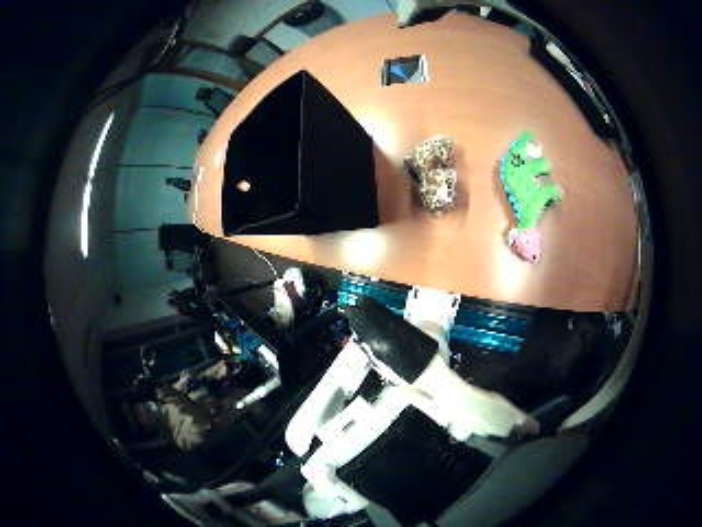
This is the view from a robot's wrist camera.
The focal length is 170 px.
[request] Compute the depth of point (312, 130) in camera coordinates.
[reply] 197 mm
[request] I need to know which of point (218, 231) and point (319, 165) is farther from the camera.
[reply] point (218, 231)
[request] Distance between point (385, 174) and point (402, 273) please
[reply] 262 mm
[request] What depth does the camera see point (426, 238) at?
[reply] 369 mm
[request] Could you estimate how far point (306, 301) is from the camera?
[reply] 1296 mm
[request] does the camera sit more than 200 mm from point (385, 174)
[reply] yes
